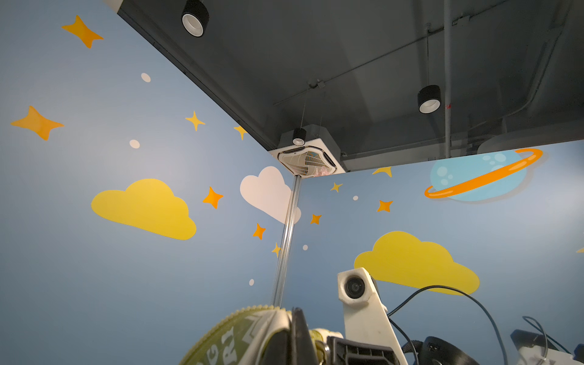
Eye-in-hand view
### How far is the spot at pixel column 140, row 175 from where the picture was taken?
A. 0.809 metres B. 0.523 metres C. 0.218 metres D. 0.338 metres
B

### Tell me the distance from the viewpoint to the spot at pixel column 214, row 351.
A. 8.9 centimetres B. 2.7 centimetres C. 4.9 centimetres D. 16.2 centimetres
A

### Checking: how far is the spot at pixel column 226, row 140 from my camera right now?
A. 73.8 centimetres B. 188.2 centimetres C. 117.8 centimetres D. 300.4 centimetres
A

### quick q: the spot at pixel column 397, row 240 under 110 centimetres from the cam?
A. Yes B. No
A

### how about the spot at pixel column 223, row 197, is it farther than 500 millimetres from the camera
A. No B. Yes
B

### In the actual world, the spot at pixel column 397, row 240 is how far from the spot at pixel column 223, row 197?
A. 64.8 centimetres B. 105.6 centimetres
A

